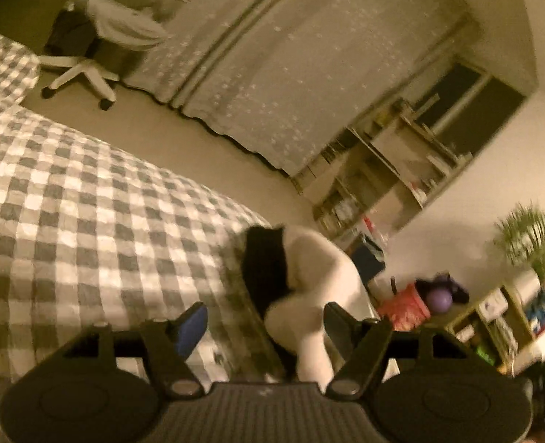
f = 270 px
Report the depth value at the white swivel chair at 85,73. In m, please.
0.916 m
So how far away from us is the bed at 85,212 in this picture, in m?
0.177 m
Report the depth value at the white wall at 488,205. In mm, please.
1336 mm
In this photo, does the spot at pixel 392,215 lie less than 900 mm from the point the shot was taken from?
No
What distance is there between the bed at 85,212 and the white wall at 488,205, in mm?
1904 mm
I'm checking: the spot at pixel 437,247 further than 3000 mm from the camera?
No
